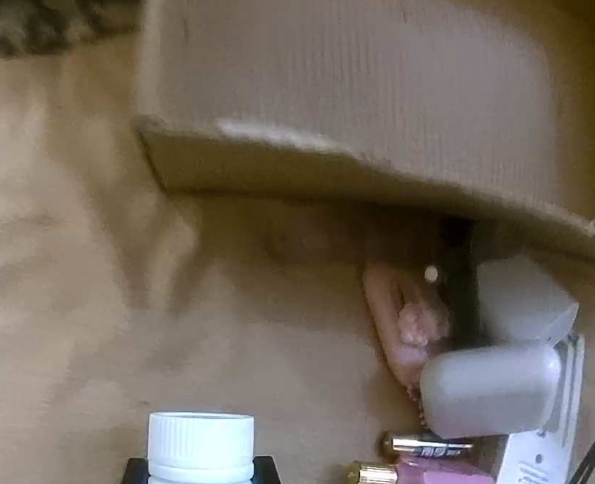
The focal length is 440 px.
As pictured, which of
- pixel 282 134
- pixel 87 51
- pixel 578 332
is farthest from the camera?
pixel 578 332

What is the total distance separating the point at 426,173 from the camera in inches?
3.68

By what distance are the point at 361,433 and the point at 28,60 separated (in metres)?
0.219

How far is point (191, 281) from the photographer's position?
0.506ft

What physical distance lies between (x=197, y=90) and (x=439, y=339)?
0.452 feet

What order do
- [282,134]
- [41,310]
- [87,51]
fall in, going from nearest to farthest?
[282,134] → [41,310] → [87,51]

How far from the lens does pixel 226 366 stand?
0.483 ft

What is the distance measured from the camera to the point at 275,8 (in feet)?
0.618

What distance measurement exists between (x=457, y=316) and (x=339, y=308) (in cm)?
4.7

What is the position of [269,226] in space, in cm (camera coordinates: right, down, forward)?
(-1.1, -0.6, 17.0)

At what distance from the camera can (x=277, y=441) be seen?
143 millimetres

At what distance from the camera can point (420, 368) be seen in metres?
0.161

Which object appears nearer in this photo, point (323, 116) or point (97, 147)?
point (97, 147)

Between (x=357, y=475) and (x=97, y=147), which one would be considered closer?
(x=357, y=475)

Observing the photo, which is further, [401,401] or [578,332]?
[578,332]

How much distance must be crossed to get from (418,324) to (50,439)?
0.460 feet

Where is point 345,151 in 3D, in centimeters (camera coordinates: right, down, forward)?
(1.0, -1.9, 9.0)

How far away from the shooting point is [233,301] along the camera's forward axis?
0.512 ft

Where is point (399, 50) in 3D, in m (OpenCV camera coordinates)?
(0.054, -0.096, 0.203)

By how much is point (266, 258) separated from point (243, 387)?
0.048 m

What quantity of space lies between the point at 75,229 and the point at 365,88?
5.48 inches

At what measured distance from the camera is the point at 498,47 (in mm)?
221

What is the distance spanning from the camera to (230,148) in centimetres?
9.2
